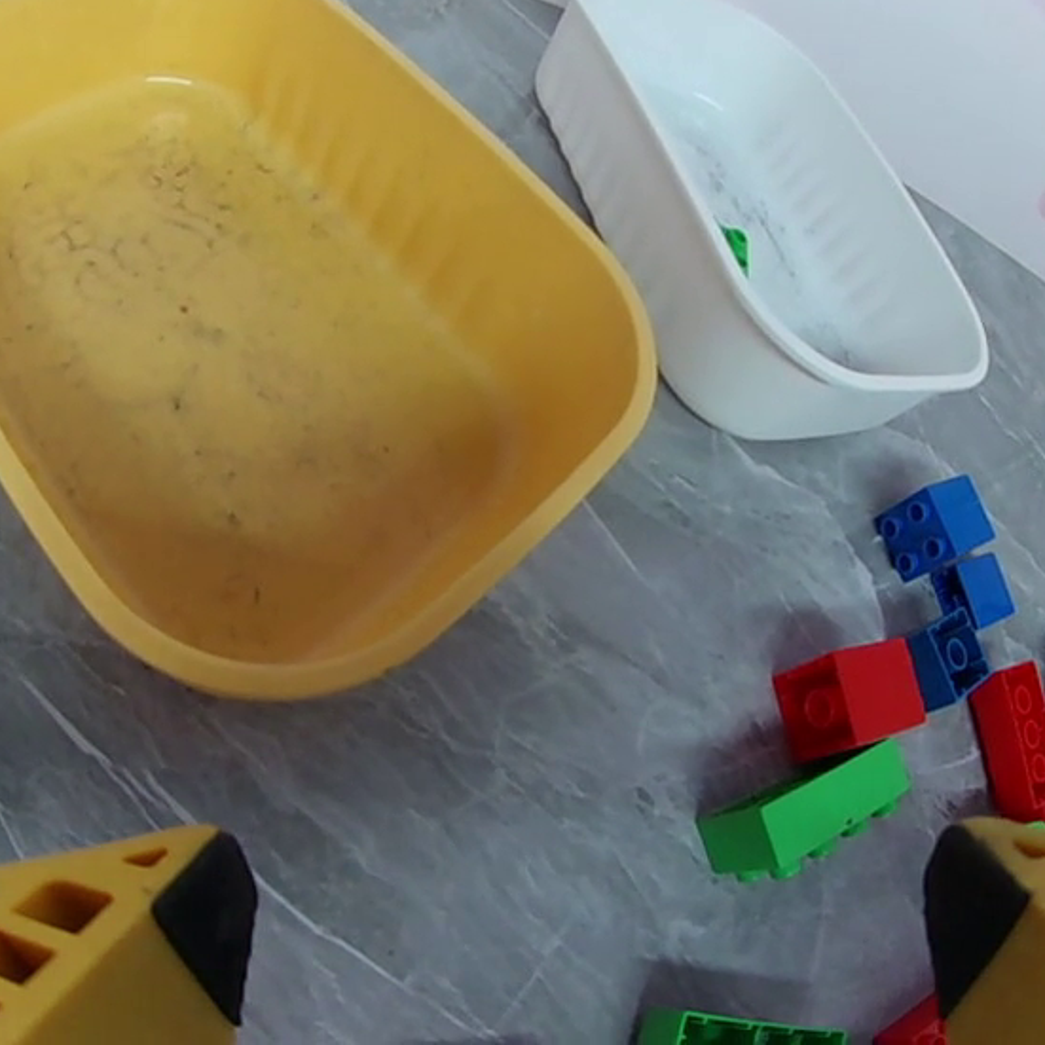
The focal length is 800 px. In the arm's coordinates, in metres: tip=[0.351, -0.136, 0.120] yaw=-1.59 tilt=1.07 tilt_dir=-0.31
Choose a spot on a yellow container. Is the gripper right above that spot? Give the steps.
Yellow container: at (586, 302)
Going straight down, the gripper lands at: (388, 880)
Gap right in the picture: about 0.027 m
Gap up in the picture: about 0.152 m
Picture right, in the arm's axes = (cos(yaw), sin(yaw)) = (cos(-1.59), sin(-1.59)) = (-0.019, -1.000)
Picture up, in the arm's axes = (-sin(yaw), cos(yaw)) = (1.000, -0.019)
Move = gap right * picture right + gap up * picture up = 0.027 * (-0.019, -1.000) + 0.152 * (1.000, -0.019) = (0.151, -0.030) m
Target = tip + move = (0.351, -0.136) + (0.151, -0.030) = (0.502, -0.166) m
Distance to move = sqrt(0.151^2 + (-0.030)^2) = 0.154 m
Lined up (within 0.02 m)? 0.154 >= 0.02, so no
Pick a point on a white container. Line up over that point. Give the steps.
White container: at (920, 302)
Going straight down, the gripper lands at: (388, 880)
Gap right in the picture: about 0.209 m
Gap up in the picture: about 0.245 m
Picture right, in the arm's axes = (cos(yaw), sin(yaw)) = (cos(-1.59), sin(-1.59)) = (-0.019, -1.000)
Picture up, in the arm's axes = (-sin(yaw), cos(yaw)) = (1.000, -0.019)
Move = gap right * picture right + gap up * picture up = 0.209 * (-0.019, -1.000) + 0.245 * (1.000, -0.019) = (0.241, -0.214) m
Target = tip + move = (0.351, -0.136) + (0.241, -0.214) = (0.592, -0.350) m
Distance to move = sqrt(0.241^2 + (-0.214)^2) = 0.322 m
Lined up already (within 0.02 m)? 0.322 >= 0.02, so no
